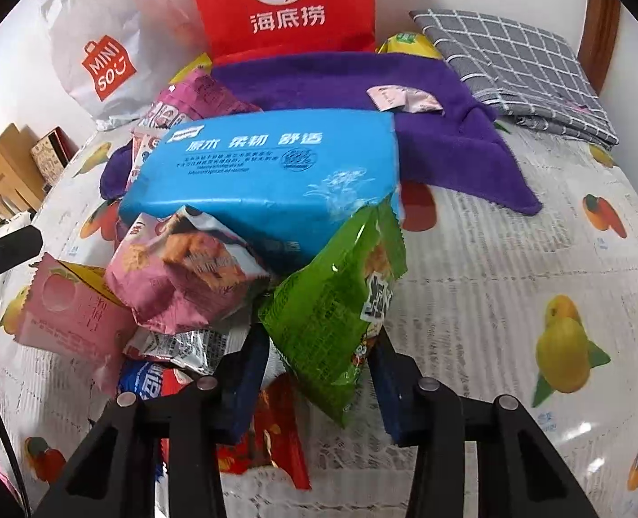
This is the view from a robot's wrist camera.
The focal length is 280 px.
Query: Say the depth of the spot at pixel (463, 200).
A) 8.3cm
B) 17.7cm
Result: B) 17.7cm
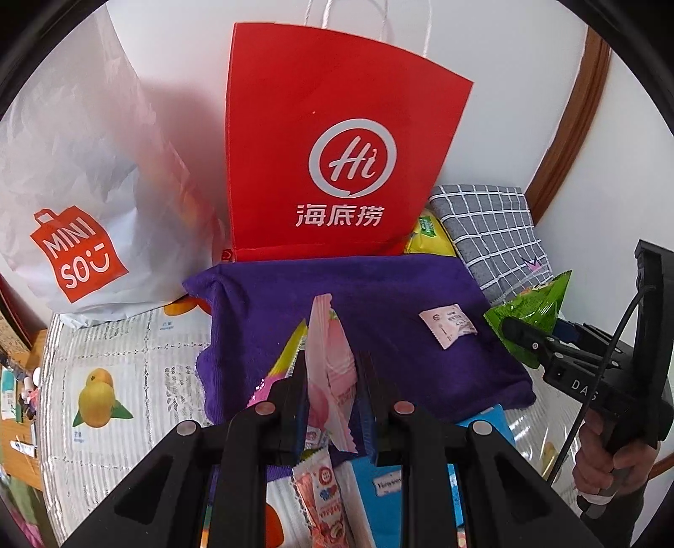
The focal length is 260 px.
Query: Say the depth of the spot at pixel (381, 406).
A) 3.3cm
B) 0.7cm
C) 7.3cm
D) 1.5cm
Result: C) 7.3cm
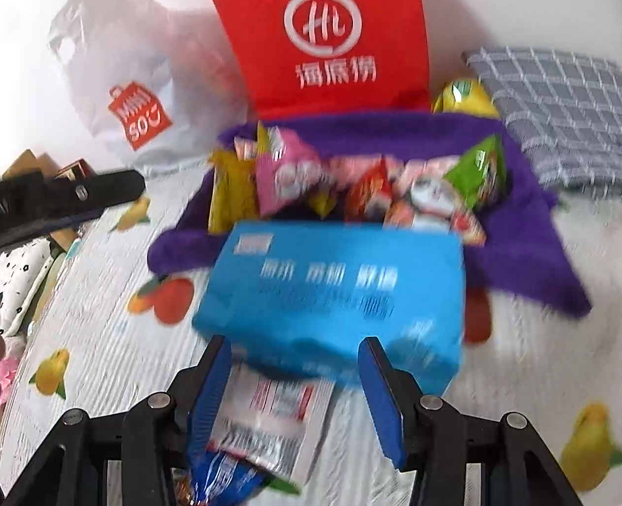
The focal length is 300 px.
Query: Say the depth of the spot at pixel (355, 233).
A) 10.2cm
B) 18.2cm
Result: B) 18.2cm
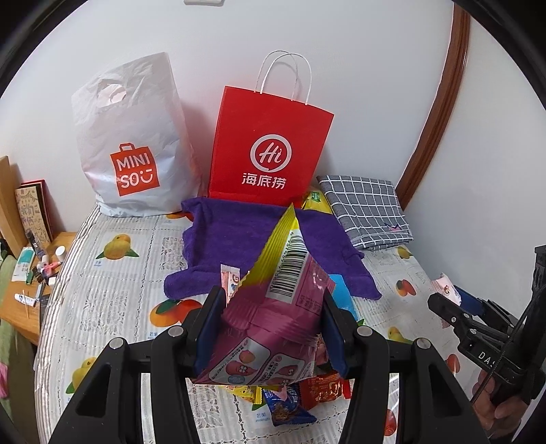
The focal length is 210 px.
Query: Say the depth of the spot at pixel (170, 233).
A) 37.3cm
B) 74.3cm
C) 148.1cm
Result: A) 37.3cm
